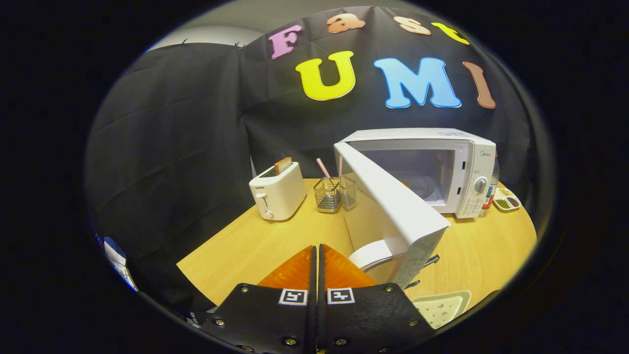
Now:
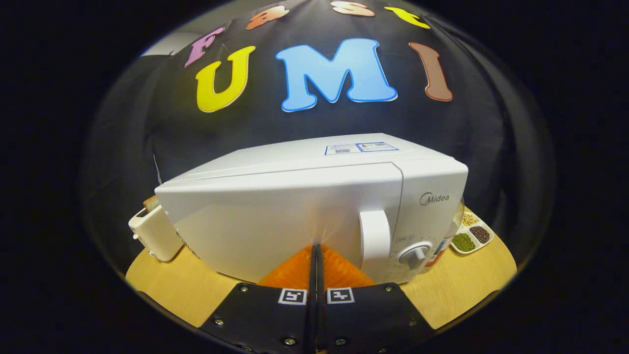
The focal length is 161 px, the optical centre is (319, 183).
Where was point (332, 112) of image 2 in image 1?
[420, 112]
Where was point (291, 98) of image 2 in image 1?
[392, 98]
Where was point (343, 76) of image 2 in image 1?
[426, 87]
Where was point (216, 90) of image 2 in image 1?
[325, 83]
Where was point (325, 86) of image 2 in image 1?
[415, 93]
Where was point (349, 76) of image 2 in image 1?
[430, 88]
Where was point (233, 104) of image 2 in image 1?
[344, 96]
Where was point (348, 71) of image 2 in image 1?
[429, 83]
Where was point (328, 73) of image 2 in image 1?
[416, 83]
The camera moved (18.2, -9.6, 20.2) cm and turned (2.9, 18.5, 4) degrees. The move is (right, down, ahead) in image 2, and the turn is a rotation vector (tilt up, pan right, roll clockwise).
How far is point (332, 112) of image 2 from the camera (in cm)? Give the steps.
In image 1: (420, 112)
Lens distortion: too large to triangulate
Depth by eye ≈ 43.3 cm
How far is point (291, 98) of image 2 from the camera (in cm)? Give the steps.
In image 1: (392, 98)
Lens distortion: too large to triangulate
Depth by eye ≈ 43.0 cm
